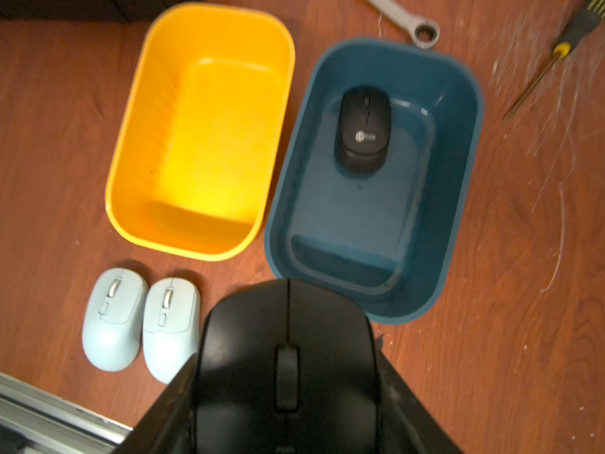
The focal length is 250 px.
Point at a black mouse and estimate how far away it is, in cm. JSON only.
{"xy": [364, 120], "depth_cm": 27.5}
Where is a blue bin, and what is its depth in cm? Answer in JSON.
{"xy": [362, 235], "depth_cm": 29.4}
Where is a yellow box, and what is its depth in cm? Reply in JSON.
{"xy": [188, 186], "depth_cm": 31.3}
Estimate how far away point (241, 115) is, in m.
0.318
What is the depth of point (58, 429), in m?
0.299
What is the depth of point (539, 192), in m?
0.288
